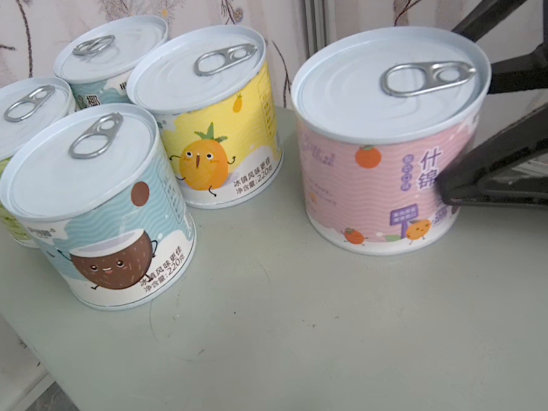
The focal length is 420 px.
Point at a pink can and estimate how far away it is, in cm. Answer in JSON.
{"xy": [391, 91], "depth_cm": 16.1}
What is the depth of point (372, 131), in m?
0.150
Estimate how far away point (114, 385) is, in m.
0.182
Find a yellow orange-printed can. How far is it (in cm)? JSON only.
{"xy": [201, 80], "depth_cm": 20.7}
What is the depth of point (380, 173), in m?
0.158
